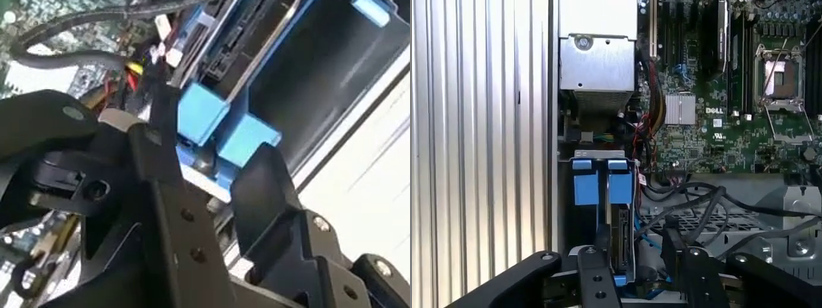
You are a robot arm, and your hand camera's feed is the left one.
Input: Give me the range from the camera to point (114, 165). (Unit: centimeters)
Output: 11.1 cm.
Input: Please identify which of point (379, 134) and point (268, 242) is nearest the camera.
Output: Point (268, 242).
Input: Give the 3D distance separating point (264, 20) and point (114, 165). (Unit: centimeters)
Output: 12.1 cm.
Input: Camera distance of point (247, 53)? (Unit: centimeters)
Output: 21.1 cm.
